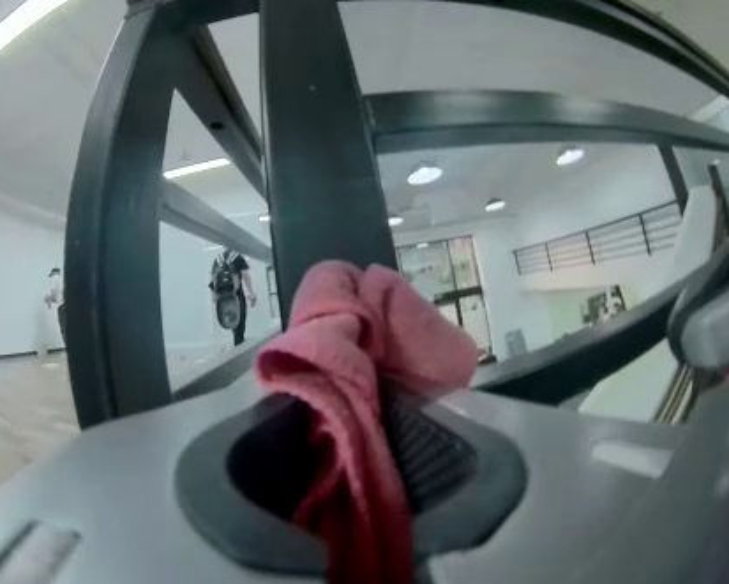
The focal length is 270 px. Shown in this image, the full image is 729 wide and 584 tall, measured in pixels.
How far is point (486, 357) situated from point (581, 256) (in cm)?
395.9

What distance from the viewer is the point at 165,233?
415.5cm

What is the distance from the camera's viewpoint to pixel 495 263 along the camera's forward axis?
7.97 metres

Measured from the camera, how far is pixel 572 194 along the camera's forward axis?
524.2 centimetres

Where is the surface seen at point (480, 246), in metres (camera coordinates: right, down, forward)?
(3.665, -1.343, 7.977)

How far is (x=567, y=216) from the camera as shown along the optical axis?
5.55 m

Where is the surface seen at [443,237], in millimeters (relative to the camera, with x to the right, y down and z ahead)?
(2473, -1636, 7977)

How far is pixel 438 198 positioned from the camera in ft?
20.26

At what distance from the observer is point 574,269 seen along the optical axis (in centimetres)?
563.4

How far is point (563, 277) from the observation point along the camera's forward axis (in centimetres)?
603.0

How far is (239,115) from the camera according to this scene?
1.064 ft

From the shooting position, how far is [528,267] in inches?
288.04

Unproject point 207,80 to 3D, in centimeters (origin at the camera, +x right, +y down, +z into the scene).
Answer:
(-19.1, -25.3, 22.5)
